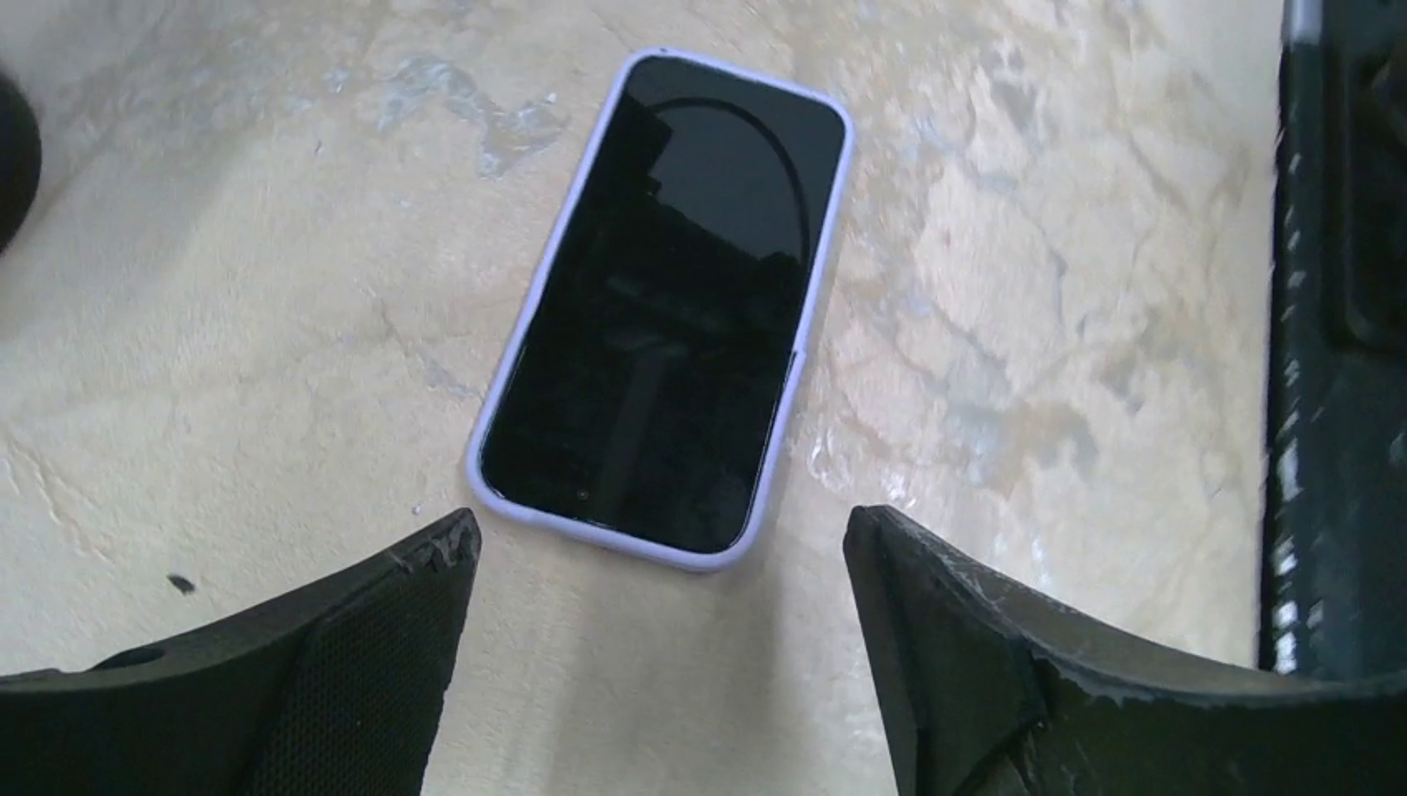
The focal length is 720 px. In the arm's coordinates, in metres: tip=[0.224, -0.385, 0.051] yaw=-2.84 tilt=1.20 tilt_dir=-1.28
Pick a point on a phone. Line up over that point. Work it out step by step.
Phone: pixel (642, 390)
Going straight down, the gripper lands at: (677, 551)
Gap right in the picture ≈ -0.010 m
Gap up in the picture ≈ 0.042 m
Picture right, in the arm's axes = (cos(yaw), sin(yaw)) = (cos(-2.84), sin(-2.84)) = (-0.955, -0.297)
Picture up, in the arm's axes = (-sin(yaw), cos(yaw)) = (0.297, -0.955)
Move = gap right × picture right + gap up × picture up = -0.010 × (-0.955, -0.297) + 0.042 × (0.297, -0.955) = (0.022, -0.037) m
New position = tip + move = (0.224, -0.385) + (0.022, -0.037) = (0.246, -0.422) m
Length of the move = √(0.022² + (-0.037)²) = 0.043 m
Already lined up (within 0.02 m)? 0.043 ≥ 0.02, so no
